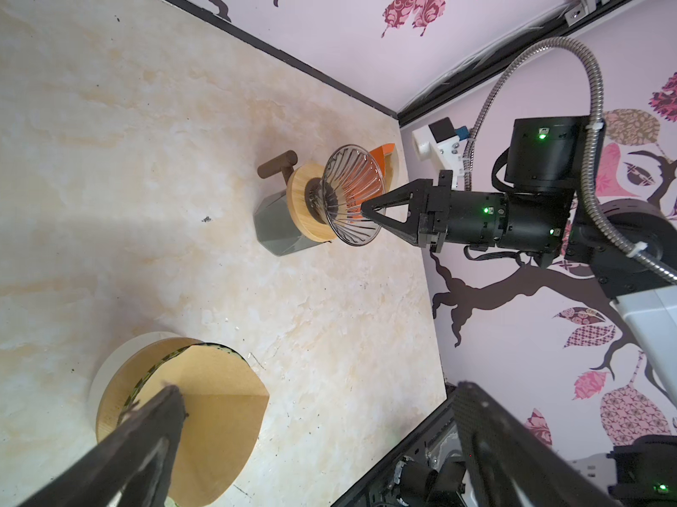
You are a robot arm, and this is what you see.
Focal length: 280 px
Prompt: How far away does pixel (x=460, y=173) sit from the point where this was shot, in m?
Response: 0.357 meters or so.

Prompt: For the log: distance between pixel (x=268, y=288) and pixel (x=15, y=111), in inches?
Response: Roughly 12.6 inches.

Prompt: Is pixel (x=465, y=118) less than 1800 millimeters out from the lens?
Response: Yep

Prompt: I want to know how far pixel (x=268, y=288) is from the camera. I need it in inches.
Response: That's 16.5 inches.

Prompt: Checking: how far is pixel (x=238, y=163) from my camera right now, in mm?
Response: I'd estimate 411 millimeters.

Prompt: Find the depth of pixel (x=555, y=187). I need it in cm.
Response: The camera is 28.5 centimeters from pixel (x=555, y=187).

